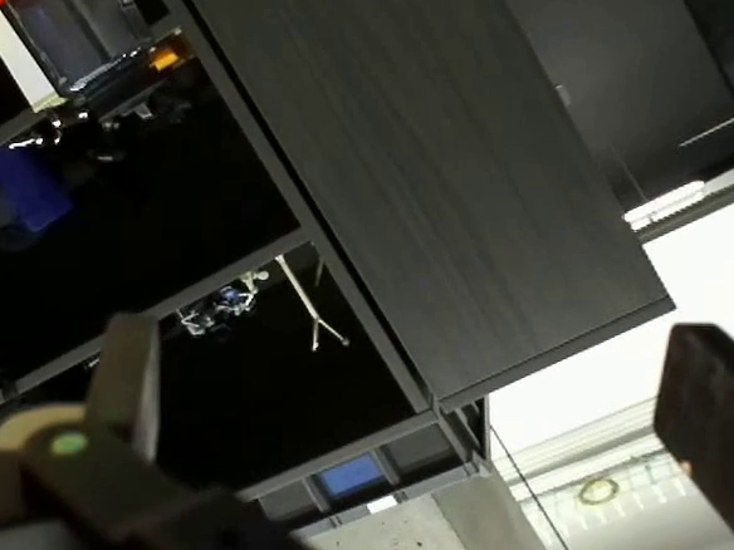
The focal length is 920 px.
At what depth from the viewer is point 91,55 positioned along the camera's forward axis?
722 mm

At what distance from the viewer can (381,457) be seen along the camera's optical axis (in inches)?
59.70

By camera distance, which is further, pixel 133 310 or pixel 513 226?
pixel 133 310

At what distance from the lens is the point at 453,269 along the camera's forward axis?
55.02 inches

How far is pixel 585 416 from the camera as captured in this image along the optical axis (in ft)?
13.093

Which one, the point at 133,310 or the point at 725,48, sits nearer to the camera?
the point at 133,310

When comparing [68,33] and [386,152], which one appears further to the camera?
[386,152]

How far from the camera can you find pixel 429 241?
54.74 inches

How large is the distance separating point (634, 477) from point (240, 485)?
2894 millimetres

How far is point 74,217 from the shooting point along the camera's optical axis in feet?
5.202

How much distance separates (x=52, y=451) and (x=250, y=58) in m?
1.278

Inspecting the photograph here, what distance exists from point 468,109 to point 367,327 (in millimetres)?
357

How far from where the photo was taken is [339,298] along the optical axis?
59.06 inches

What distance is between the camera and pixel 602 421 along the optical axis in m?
4.016

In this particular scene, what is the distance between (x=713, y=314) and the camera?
11.996 feet

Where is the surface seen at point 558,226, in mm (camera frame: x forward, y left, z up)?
(1369, -269, 70)

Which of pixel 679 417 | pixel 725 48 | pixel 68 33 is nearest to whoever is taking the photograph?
pixel 679 417

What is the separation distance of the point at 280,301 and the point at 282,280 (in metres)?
0.043

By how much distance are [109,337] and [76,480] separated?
40 mm

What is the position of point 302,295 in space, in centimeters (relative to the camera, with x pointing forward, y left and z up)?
(150.9, 10.8, -3.4)

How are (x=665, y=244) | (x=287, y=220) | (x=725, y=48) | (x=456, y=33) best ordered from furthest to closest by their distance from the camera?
(x=725, y=48), (x=665, y=244), (x=287, y=220), (x=456, y=33)

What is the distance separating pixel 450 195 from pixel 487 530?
1.003m

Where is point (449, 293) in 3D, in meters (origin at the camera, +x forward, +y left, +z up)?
(1.409, -0.119, -0.027)
